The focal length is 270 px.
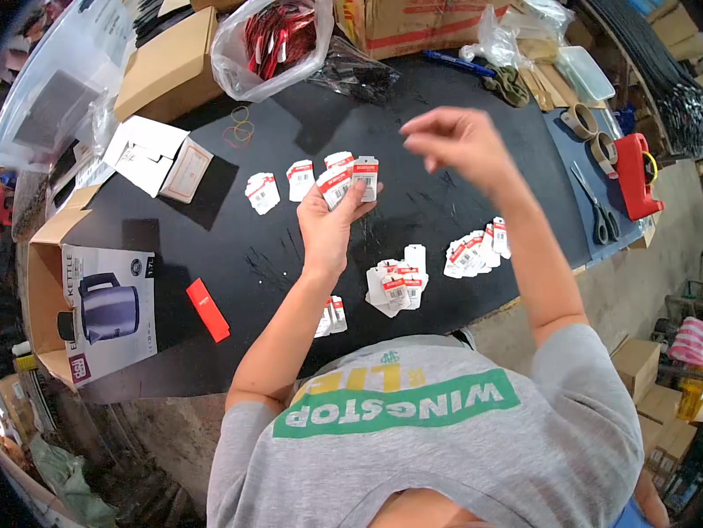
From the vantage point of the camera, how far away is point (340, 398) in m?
0.23

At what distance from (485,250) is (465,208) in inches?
2.91

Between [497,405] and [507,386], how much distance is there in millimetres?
26

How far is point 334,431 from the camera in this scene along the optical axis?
0.652ft

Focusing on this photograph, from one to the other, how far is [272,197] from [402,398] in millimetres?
348

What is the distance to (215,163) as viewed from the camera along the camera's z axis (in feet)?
1.39

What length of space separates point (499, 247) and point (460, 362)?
234 mm

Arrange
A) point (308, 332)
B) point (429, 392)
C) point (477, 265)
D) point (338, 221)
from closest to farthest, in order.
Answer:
point (429, 392) → point (338, 221) → point (308, 332) → point (477, 265)

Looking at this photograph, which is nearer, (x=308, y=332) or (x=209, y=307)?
(x=308, y=332)

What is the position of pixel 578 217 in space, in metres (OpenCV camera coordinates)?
(0.448, -0.092, 0.387)

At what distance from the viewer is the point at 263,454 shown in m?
0.18

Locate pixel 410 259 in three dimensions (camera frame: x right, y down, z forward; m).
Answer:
(0.089, -0.007, 0.400)

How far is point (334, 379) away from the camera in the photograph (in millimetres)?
260

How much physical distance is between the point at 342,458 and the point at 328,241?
0.21m

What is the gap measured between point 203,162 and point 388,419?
0.47 m

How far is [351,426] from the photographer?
0.656ft

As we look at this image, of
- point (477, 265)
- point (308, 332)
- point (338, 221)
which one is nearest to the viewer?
point (338, 221)

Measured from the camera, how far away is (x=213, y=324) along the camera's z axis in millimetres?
412

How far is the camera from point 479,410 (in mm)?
185

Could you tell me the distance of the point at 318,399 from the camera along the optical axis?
234mm

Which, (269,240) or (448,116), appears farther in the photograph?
(269,240)

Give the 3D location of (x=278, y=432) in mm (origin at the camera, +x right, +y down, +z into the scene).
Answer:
(-68, 154, 206)
